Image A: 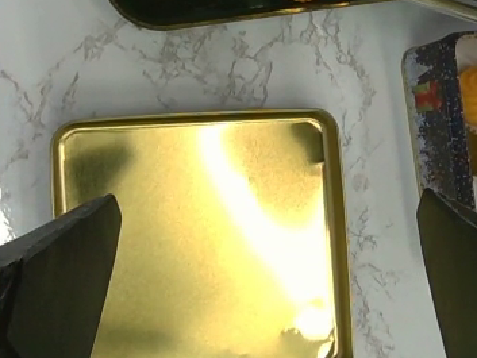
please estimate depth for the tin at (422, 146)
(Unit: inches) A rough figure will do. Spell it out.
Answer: Fourteen inches.
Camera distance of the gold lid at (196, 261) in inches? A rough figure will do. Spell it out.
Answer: Thirteen inches.
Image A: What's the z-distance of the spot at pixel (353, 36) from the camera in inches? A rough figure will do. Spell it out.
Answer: Fourteen inches.
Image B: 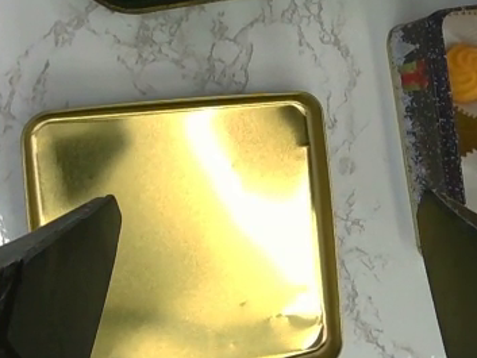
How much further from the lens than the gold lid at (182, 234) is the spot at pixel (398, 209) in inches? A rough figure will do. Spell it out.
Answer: Two inches.
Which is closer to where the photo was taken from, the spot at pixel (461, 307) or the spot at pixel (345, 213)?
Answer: The spot at pixel (461, 307).
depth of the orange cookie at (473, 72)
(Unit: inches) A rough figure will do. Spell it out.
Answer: Fourteen inches.
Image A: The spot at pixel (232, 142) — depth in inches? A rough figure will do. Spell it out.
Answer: Thirteen inches.
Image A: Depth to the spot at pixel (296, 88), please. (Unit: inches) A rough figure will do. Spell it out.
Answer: Fourteen inches.
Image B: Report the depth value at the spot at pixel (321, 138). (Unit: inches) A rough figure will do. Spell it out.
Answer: Thirteen inches.
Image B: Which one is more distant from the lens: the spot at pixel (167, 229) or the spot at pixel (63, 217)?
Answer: The spot at pixel (167, 229).
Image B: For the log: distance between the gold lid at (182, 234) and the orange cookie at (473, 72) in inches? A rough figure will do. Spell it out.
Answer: Nine inches.
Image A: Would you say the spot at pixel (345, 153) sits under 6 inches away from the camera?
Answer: No.
